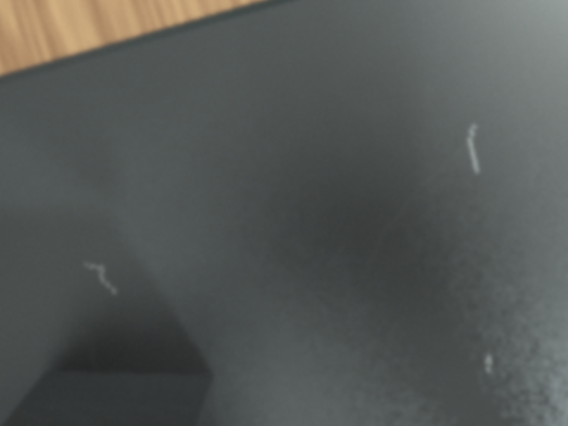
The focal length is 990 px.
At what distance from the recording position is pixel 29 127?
0.701 ft

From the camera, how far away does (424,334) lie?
217mm

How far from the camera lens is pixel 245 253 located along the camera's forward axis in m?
0.216

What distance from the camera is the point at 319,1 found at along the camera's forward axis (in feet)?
0.669
